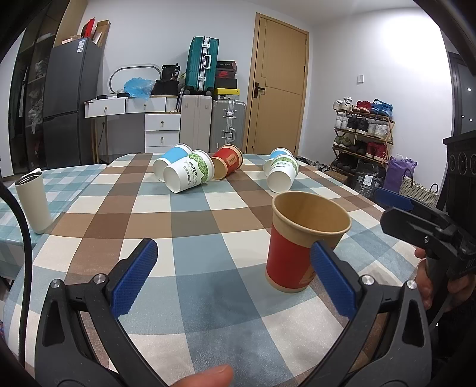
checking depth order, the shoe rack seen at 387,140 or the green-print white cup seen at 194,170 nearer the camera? green-print white cup
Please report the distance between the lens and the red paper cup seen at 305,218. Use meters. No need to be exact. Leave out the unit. 0.18
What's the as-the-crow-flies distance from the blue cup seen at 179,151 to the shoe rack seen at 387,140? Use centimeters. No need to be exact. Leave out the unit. 179
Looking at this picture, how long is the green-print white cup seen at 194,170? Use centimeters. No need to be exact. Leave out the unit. 10
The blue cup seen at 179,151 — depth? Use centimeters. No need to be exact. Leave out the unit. 40
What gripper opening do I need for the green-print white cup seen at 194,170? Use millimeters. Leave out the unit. 60
